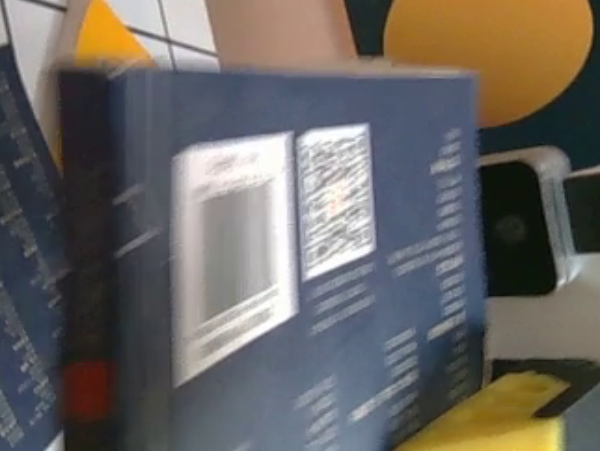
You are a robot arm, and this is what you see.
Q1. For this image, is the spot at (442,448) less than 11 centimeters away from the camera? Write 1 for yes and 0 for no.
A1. 0

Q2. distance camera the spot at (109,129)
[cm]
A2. About 8.8 centimeters.

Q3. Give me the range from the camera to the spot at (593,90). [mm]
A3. About 668 millimeters.

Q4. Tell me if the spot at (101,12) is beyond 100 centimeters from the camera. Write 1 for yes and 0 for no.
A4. 0

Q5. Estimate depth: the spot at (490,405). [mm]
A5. About 173 millimeters.

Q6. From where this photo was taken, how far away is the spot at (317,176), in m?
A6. About 0.127 meters.

